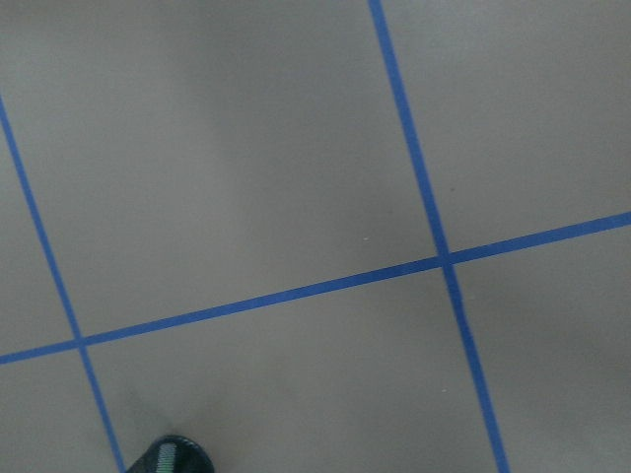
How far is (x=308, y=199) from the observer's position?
0.412 m

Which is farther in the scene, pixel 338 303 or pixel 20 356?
pixel 20 356

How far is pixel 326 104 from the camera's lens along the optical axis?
39.6 cm

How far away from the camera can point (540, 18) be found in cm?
34.6

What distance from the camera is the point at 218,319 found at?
45.4cm

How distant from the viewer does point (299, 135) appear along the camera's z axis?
40.6 centimetres

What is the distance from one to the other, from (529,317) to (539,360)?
3.8cm

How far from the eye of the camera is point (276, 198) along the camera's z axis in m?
0.420

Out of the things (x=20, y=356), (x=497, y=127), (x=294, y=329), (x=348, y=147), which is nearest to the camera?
(x=497, y=127)

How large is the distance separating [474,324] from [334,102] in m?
0.226

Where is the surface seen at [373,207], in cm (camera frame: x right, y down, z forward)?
(5.0, -2.4, 39.9)

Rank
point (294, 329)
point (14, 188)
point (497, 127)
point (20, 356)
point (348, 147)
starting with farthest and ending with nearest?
1. point (20, 356)
2. point (14, 188)
3. point (294, 329)
4. point (348, 147)
5. point (497, 127)

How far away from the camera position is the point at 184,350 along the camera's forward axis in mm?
469

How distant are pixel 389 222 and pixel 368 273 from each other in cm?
5.0

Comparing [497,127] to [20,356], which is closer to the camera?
[497,127]

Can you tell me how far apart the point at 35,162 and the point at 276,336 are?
31.5 cm

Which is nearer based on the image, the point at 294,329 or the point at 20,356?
the point at 294,329

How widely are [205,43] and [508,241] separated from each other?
319 mm

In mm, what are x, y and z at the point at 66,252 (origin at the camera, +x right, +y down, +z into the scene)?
(-267, 19, 488)

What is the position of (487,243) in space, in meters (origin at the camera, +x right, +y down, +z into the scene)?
(0.143, 0.007, 0.379)

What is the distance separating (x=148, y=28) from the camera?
1.403 ft

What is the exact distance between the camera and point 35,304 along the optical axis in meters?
0.510

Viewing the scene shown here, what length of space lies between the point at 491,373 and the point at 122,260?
0.373 m
